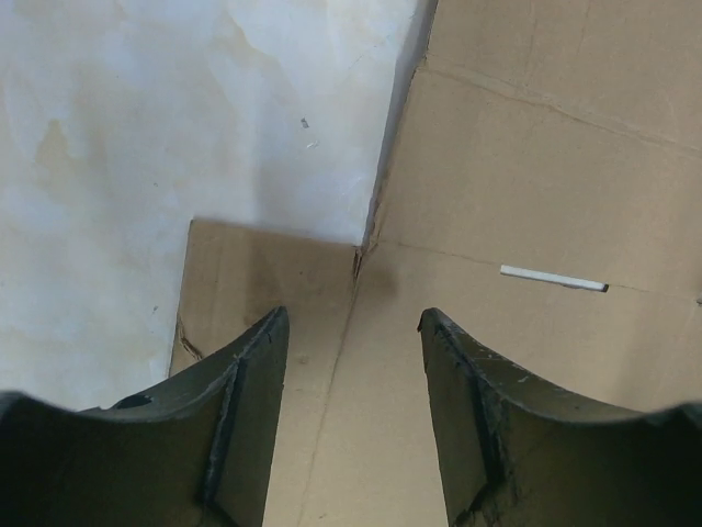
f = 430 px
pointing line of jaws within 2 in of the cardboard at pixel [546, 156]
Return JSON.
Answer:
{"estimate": false}
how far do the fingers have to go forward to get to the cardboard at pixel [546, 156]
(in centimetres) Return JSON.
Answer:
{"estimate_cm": 5.5}
